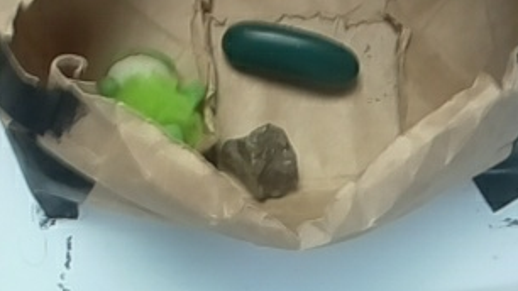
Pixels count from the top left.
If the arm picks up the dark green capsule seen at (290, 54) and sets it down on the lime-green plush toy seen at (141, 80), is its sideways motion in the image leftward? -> yes
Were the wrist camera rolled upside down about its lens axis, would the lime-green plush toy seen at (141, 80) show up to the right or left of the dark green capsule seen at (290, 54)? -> right
